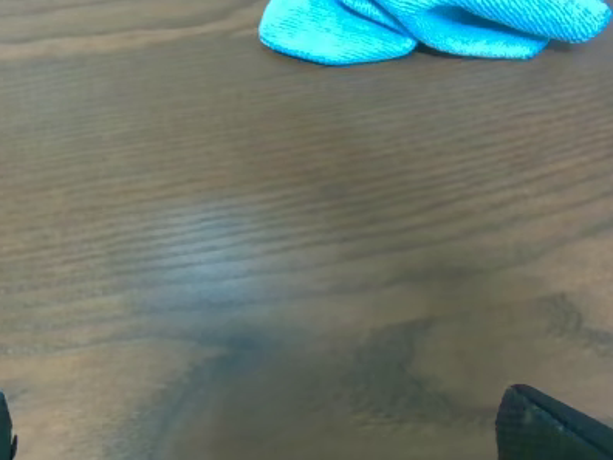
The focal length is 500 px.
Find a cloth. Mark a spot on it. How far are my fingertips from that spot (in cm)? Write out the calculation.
Where the fingertips would meet: pixel (245, 427), depth ≈ 9.5 cm
Cloth: pixel (352, 14), depth ≈ 25.3 cm
Ahead = object depth − fingertip depth = 25.3 − 9.5 = 15.8 cm
Right of the fingertips ≈ 5.4 cm
Down from the fingertips ≈ -15.0 cm
Total distance = √(ahead² + right² + down²) = √(15.8² + 5.4² + (-15.0)²) = 22.4 cm
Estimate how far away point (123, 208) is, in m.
0.22
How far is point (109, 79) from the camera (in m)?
0.27
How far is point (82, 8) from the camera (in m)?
0.29
